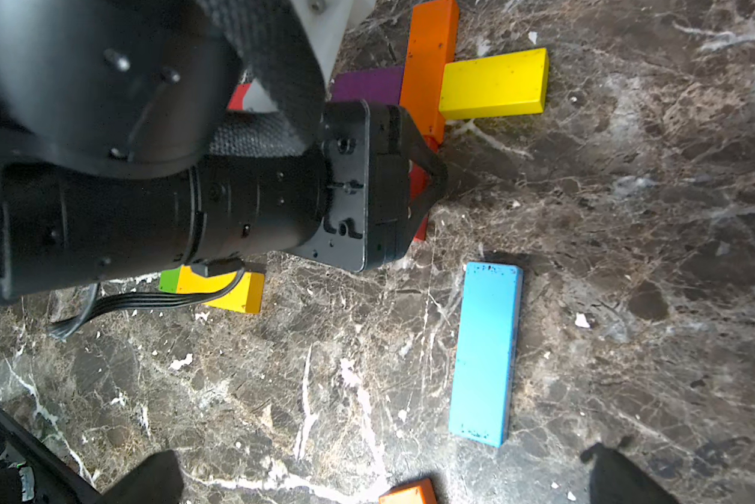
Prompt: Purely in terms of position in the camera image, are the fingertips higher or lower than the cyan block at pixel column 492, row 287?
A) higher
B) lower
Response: B

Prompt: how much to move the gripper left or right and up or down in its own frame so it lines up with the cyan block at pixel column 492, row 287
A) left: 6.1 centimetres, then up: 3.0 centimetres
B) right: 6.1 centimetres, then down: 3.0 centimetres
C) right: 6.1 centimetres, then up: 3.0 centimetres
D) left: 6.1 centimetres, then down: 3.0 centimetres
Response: B

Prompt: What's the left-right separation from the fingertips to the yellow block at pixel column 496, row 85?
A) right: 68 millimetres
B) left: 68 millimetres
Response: A

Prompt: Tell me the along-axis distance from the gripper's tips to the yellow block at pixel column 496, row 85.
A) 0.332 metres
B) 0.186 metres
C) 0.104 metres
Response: B

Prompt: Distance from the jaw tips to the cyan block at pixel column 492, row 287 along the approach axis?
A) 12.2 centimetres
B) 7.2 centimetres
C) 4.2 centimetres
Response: A

